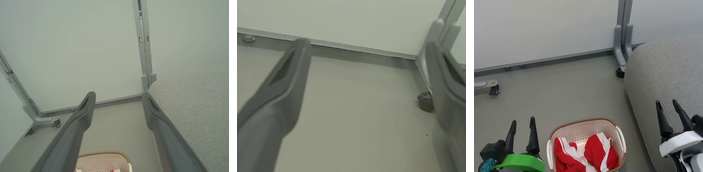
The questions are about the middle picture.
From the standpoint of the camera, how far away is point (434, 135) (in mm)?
864

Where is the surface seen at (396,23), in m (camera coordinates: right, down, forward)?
(0.149, -0.207, 0.924)

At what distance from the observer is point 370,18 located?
0.90 meters

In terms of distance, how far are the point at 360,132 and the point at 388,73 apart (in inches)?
11.92

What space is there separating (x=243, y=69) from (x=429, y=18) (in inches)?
24.09

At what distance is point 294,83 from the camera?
9.3 cm

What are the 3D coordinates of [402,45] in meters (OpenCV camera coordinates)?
(0.178, -0.142, 0.989)

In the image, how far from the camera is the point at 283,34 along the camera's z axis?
905mm

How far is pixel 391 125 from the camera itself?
0.85 metres

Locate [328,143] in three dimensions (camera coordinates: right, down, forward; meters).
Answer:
(-0.058, 0.141, 0.752)

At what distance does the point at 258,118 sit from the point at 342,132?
2.368ft

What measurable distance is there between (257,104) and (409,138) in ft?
2.59

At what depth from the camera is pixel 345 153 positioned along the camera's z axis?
0.75m

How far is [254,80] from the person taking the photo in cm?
84.0

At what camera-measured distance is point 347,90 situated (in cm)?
91.5

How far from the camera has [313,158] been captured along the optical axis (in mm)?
714
